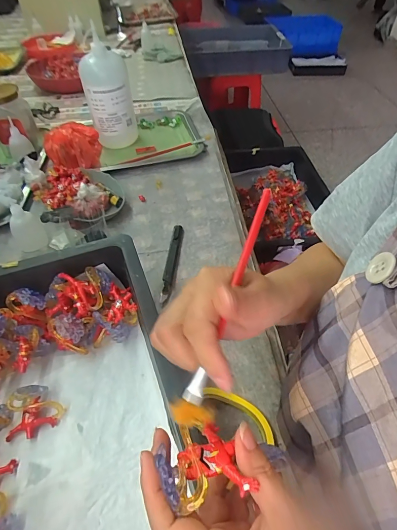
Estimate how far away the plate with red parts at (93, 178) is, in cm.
57.7
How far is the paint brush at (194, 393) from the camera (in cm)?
21.1
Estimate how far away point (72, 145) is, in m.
0.624
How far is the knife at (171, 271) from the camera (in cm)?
50.7
